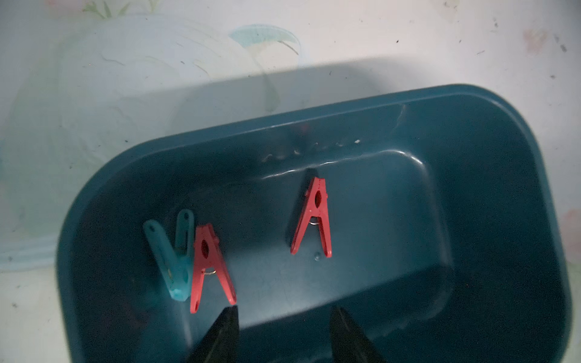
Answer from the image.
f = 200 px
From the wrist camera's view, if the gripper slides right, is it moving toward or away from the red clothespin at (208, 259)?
away from
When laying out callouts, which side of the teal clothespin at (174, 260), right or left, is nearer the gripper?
right
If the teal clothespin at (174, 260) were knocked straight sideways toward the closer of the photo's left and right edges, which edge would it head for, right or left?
left
